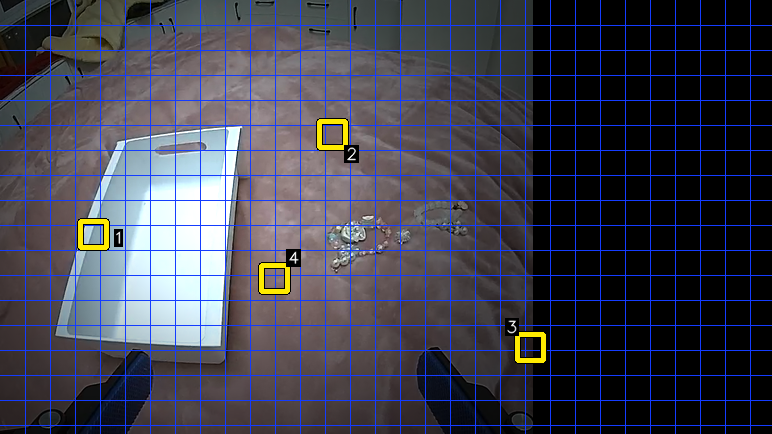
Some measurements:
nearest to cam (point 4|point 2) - point 4
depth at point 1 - 34.7 cm
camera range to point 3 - 25.1 cm
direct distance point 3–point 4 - 32.1 cm
